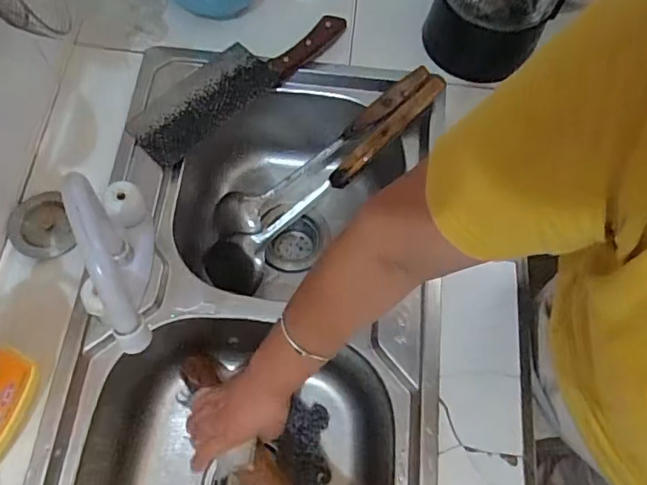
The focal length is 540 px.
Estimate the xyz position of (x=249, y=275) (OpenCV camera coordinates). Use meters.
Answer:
(-0.104, 0.047, 0.760)

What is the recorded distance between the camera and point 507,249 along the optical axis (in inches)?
13.00

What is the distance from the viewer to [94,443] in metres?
0.570

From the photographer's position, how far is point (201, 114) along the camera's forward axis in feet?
2.176

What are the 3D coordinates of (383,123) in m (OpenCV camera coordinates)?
(0.074, -0.147, 0.679)

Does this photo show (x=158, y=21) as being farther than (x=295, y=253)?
No

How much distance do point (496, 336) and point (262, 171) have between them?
42.0 cm

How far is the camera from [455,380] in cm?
56.8

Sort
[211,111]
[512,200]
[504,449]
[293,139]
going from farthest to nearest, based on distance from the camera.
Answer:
1. [293,139]
2. [211,111]
3. [504,449]
4. [512,200]

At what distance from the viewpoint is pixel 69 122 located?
65.1 cm

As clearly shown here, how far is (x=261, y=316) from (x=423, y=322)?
7.07 inches

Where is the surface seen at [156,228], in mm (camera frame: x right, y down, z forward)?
(-194, -16, 622)

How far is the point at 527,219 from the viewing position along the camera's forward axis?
304 millimetres

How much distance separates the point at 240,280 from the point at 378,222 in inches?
15.67

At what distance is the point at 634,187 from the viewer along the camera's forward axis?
24.2 cm

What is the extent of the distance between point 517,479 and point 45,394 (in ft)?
1.567

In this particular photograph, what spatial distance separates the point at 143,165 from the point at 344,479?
0.460m

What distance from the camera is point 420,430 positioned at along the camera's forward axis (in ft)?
1.807

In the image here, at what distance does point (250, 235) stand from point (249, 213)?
0.043 metres

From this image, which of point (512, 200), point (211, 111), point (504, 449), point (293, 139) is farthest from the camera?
point (293, 139)

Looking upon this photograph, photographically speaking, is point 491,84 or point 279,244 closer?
point 491,84

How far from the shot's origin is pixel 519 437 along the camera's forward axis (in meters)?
0.553

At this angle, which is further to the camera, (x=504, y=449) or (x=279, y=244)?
(x=279, y=244)
